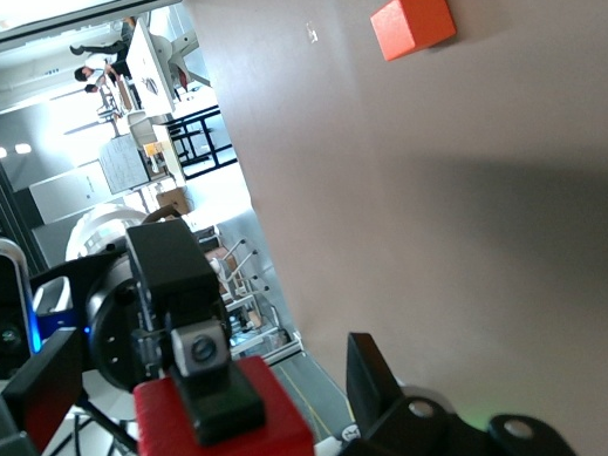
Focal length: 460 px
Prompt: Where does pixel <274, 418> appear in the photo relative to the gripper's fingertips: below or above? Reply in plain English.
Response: In the photo, pixel <274, 418> is below the gripper's fingertips.

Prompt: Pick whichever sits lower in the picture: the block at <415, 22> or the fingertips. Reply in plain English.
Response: In the picture, the fingertips appear lower than the block at <415, 22>.

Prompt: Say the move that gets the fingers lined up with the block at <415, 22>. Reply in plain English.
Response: 163 mm right and 170 mm up, roughly.

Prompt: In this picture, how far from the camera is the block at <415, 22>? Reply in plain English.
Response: It's about 406 mm away.

